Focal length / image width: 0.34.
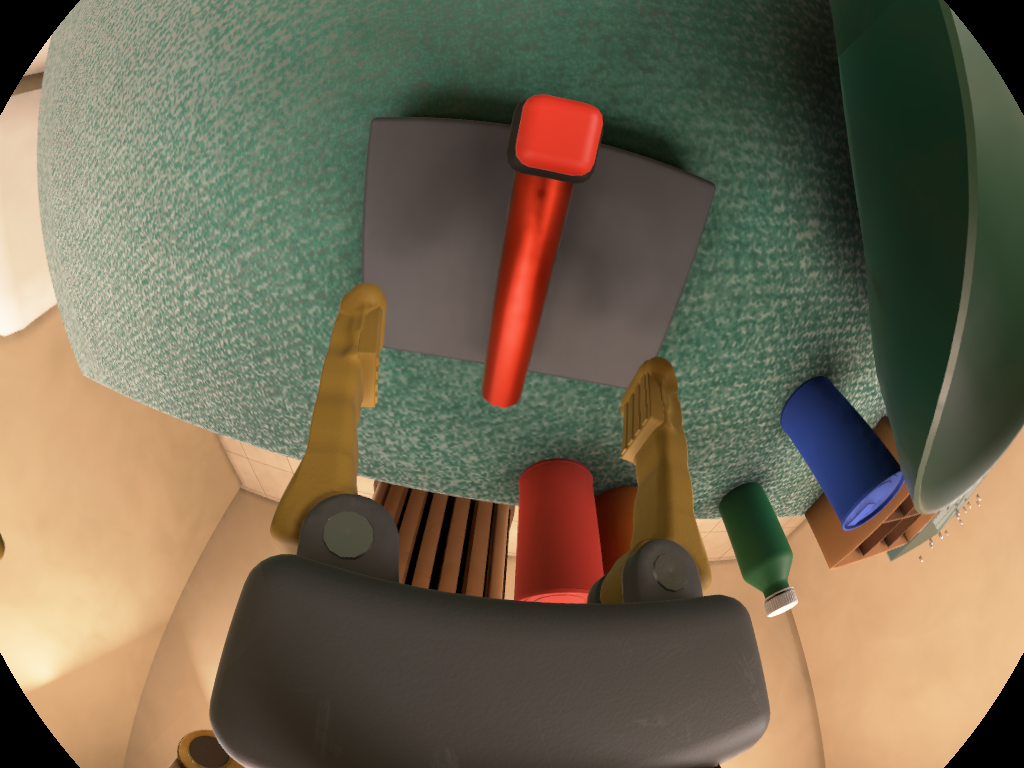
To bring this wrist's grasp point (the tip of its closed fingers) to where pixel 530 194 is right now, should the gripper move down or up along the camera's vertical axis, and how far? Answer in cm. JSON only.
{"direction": "up", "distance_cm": 4.3}

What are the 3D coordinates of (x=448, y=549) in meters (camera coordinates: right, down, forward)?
(-0.093, 0.242, 0.465)

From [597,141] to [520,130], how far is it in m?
0.017

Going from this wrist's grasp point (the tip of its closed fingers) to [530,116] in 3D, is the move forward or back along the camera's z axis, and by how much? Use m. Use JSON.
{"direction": "back", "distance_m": 0.077}

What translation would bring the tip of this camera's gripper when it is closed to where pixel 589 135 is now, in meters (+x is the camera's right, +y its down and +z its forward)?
(0.016, -0.039, -0.075)

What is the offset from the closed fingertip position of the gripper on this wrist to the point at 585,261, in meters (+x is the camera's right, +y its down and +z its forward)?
(0.032, -0.042, 0.014)

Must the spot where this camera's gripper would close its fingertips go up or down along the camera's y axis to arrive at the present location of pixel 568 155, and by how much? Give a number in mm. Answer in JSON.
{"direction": "up", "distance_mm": 35}

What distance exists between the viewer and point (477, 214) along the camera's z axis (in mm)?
140

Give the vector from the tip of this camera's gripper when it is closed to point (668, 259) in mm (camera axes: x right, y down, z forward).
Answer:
(72, -44, 10)

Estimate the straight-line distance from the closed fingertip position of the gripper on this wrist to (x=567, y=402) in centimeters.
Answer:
10.7

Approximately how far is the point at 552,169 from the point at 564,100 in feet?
0.055

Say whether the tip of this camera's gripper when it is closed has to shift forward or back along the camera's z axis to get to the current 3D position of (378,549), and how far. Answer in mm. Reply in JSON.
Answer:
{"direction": "back", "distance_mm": 84}

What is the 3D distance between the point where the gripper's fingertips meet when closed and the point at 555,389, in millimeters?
98

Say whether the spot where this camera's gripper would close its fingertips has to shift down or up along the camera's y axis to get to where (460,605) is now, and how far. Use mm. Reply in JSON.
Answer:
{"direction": "down", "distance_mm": 43}

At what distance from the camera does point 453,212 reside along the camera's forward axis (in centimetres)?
13.9

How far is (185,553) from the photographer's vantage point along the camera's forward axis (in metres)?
1.059

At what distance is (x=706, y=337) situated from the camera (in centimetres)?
19.8

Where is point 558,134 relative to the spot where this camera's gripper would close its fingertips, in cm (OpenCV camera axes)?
(0.9, -3.8, -7.5)

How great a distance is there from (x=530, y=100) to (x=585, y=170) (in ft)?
0.066

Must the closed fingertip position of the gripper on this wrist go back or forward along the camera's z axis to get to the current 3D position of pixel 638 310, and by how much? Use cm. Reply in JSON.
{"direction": "forward", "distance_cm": 2.6}
